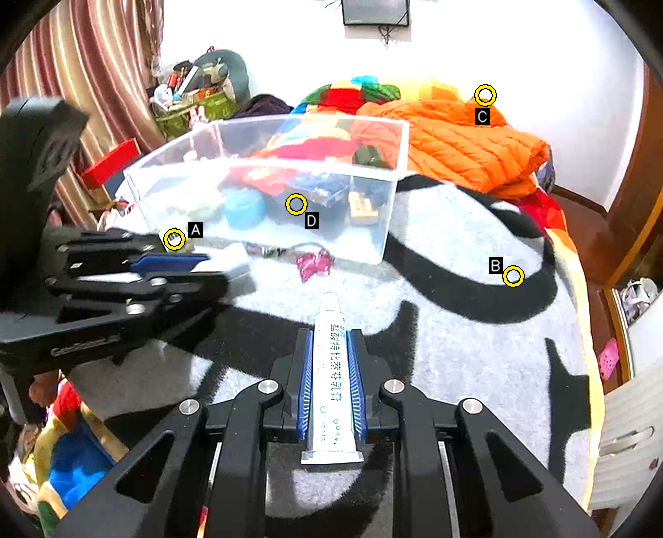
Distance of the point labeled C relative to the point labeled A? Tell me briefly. approx 184.9 cm
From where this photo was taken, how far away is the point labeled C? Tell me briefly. Roughly 109.4 cm from the viewpoint.
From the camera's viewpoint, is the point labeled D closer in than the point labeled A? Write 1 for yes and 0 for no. 1
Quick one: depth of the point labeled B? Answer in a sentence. That's 16.7 cm.
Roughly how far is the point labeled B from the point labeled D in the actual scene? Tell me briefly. Close to 17.7 cm.
